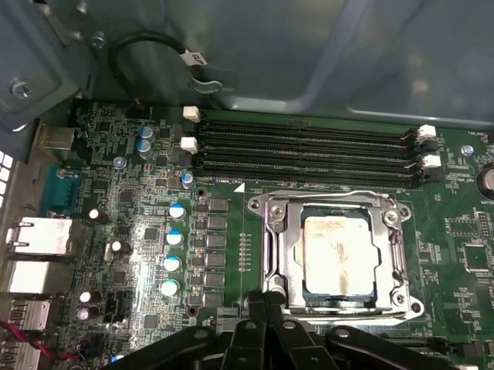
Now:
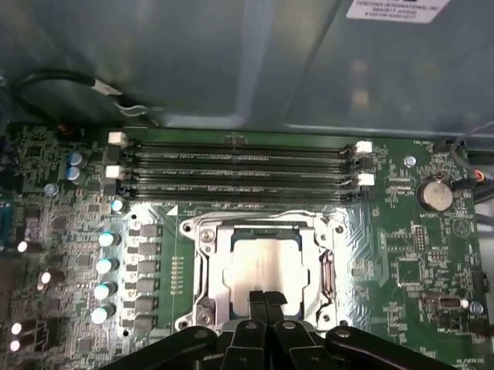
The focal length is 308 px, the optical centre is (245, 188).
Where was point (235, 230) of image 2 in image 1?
[304, 207]
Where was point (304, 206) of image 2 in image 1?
[368, 189]
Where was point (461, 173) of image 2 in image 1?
out of view
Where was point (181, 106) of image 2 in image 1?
[253, 85]
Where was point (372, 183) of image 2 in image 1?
[439, 163]
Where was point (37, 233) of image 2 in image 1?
[104, 205]
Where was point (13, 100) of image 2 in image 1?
[104, 65]
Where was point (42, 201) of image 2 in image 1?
[110, 174]
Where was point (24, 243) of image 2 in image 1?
[95, 211]
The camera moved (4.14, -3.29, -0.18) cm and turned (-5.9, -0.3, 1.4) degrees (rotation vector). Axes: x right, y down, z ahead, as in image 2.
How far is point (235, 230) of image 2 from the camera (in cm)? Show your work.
Same point in image 1: (304, 207)
Lens distortion: small
Without the rotation = (304, 207) rotated by (5.9, 0.3, -1.4) degrees = (306, 174)
Parallax in x = 306 − 235 = 71 px
Pixels from centre = 306 − 245 = 61 px
Depth = (focal length × move right − pixels from centre × move ahead) / parallax = (308 × 4.14 − 61 × (-0.18)) / 71 = (1275.12 − (-10.98)) / 71 = 1286.1 / 71 = 18.1 cm
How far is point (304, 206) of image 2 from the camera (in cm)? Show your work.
Same point in image 1: (368, 189)
Lens distortion: small
Without the rotation = (368, 189) rotated by (5.9, 0.3, -1.4) degrees = (370, 154)
Parallax in x = 370 − 304 = 66 px
Pixels from centre = 370 − 245 = 125 px
Depth = (focal length × move right − pixels from centre × move ahead) / parallax = (308 × 4.14 − 125 × (-0.18)) / 66 = (1275.12 − (-22.5)) / 66 = 1297.62 / 66 = 19.7 cm
